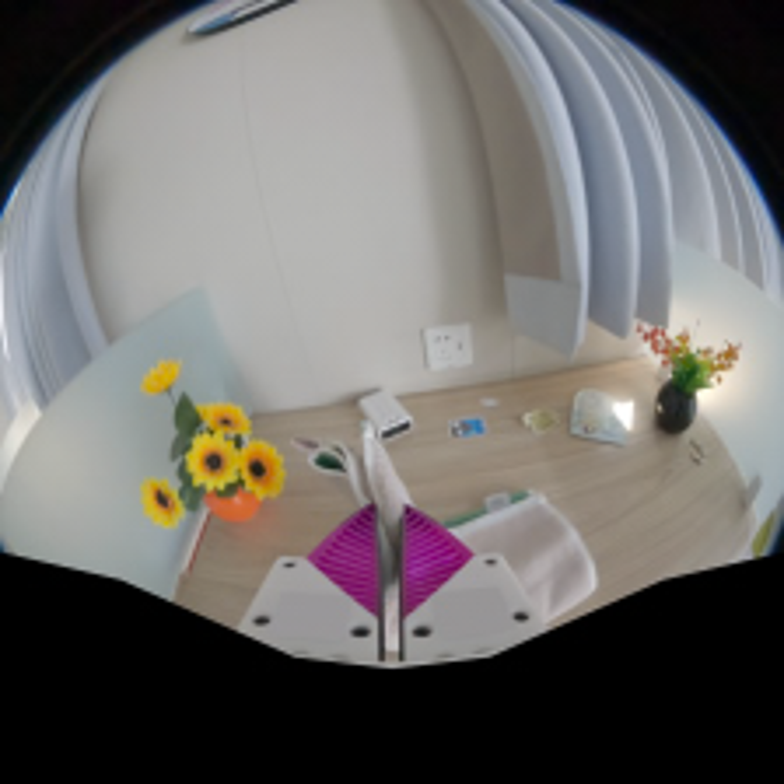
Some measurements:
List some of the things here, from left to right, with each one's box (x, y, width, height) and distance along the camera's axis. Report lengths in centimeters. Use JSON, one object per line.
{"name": "yellow sunflower", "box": [140, 480, 46, 48], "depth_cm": 26.7}
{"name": "yellow sunflower", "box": [140, 360, 42, 36], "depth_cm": 27.9}
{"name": "yellow sunflower", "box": [186, 434, 52, 60], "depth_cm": 30.2}
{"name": "yellow sunflower", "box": [196, 402, 56, 36], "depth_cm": 36.9}
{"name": "orange flower pot", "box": [203, 490, 59, 32], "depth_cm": 39.1}
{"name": "yellow sunflower", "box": [238, 441, 49, 56], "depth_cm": 33.7}
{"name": "white box", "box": [357, 392, 56, 49], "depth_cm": 54.9}
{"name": "white wall socket", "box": [424, 322, 48, 49], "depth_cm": 57.8}
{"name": "blue card", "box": [448, 416, 38, 22], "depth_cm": 52.7}
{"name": "yellow sticker", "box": [522, 410, 38, 24], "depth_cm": 50.0}

